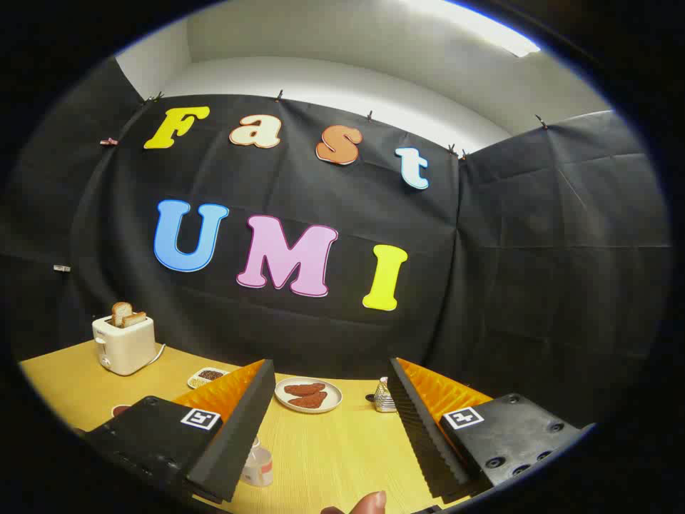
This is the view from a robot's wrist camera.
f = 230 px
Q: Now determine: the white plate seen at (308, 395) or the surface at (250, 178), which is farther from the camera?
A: the surface at (250, 178)
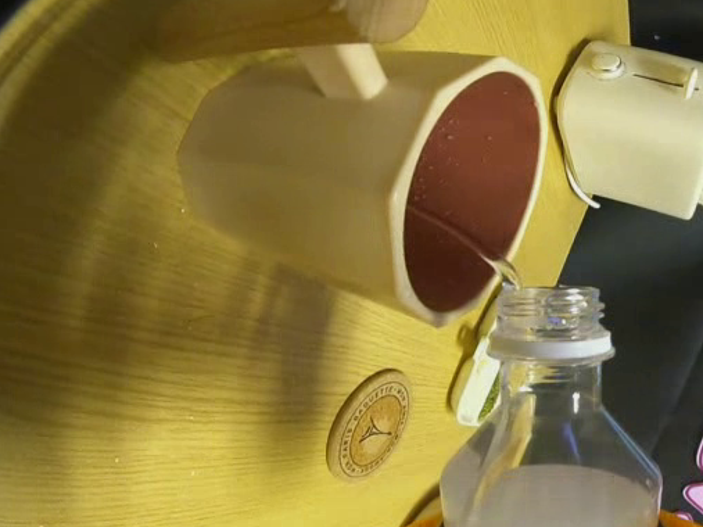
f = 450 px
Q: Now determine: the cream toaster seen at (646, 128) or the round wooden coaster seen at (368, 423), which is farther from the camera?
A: the cream toaster
